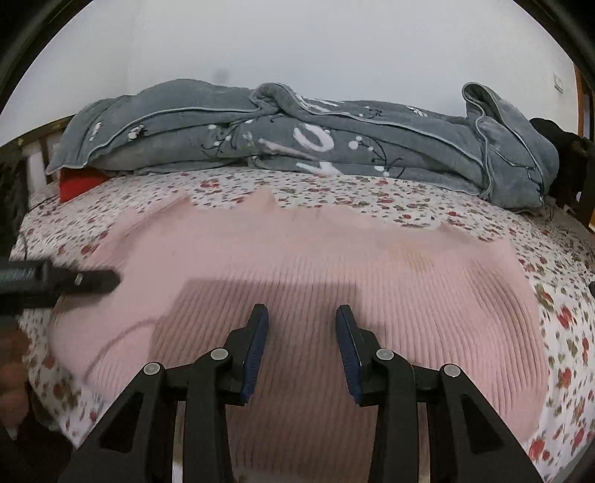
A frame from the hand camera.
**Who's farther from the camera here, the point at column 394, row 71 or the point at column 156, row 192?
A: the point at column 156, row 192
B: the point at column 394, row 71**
B

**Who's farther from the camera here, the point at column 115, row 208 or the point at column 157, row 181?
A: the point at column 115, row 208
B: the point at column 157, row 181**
B

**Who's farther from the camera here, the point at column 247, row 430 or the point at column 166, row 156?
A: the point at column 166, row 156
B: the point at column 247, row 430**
A

